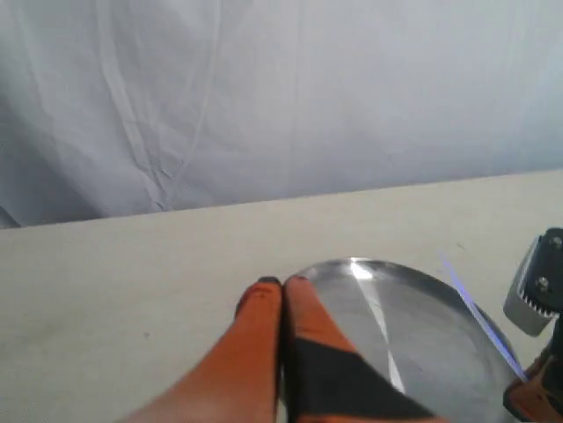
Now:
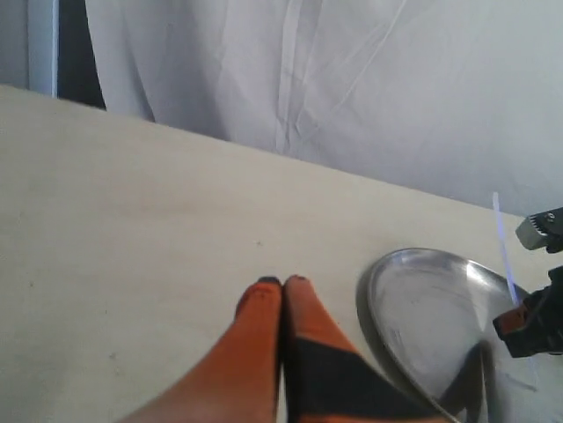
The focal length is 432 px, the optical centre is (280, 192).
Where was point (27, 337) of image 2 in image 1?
out of view
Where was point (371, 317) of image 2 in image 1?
hidden
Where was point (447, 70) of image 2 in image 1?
[286, 70]
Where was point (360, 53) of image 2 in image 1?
[196, 80]
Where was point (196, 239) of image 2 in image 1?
[70, 361]
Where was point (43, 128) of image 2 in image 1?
out of view
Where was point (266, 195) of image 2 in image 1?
[143, 268]
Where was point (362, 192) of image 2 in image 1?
[245, 219]
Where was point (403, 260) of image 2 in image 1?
hidden
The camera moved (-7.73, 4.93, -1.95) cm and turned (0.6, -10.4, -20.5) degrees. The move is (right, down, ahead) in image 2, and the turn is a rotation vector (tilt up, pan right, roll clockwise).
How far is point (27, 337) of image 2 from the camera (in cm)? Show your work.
In image 1: out of view, so can't triangulate
Estimated depth: about 32.6 cm
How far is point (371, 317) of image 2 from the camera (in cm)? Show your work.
In image 1: hidden, so can't triangulate
Estimated depth: about 43.5 cm
